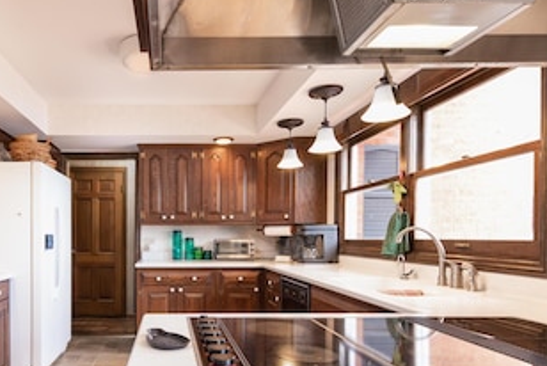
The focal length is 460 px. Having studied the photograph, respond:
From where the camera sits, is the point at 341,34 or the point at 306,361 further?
the point at 341,34

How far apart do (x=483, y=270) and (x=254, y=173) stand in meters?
2.70

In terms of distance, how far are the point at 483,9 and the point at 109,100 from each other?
3.49 metres

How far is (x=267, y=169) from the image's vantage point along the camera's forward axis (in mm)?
4889

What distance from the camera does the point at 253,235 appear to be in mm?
5134

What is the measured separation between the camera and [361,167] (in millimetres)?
4325

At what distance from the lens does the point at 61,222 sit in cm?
375

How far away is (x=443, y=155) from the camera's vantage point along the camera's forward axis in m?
3.18

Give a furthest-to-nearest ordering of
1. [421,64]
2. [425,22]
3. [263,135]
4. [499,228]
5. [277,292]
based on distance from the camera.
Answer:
1. [263,135]
2. [277,292]
3. [499,228]
4. [421,64]
5. [425,22]

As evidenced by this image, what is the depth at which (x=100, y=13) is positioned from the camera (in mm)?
2586

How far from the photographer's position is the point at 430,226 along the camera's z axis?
10.5 feet

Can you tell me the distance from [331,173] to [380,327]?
3.52 metres

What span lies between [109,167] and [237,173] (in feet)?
7.31

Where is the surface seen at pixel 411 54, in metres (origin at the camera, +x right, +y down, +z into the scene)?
(0.36, -0.35, 1.51)

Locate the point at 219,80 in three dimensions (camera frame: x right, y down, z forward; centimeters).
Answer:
(-47, -78, 380)

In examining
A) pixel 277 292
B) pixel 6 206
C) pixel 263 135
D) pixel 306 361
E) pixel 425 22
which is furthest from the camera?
pixel 263 135

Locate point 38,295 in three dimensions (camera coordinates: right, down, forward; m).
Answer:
(-1.82, 0.86, 3.17)

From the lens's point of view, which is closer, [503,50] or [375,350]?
[375,350]

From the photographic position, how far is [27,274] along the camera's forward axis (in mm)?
3147

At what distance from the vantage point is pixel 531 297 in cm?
224

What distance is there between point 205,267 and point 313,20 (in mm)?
3213

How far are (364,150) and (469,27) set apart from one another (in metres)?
2.94

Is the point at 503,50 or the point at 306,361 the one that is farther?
the point at 503,50
